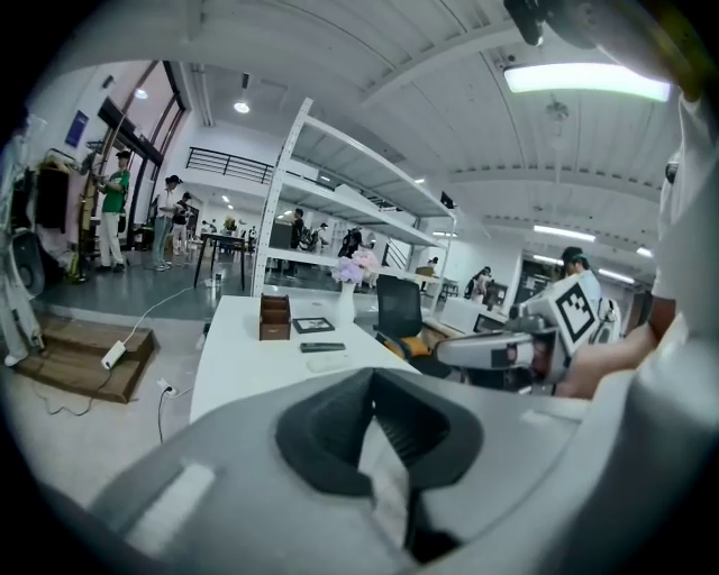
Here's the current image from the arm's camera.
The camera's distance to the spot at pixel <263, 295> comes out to 2ft.
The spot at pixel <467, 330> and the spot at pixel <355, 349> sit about 4ft from each other.
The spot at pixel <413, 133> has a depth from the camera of 6ft.
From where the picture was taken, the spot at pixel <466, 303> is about 4ft away.
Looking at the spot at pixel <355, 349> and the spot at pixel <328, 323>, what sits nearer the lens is the spot at pixel <355, 349>.
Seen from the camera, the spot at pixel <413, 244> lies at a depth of 8ft.
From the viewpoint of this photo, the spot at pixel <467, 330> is 4ft away.
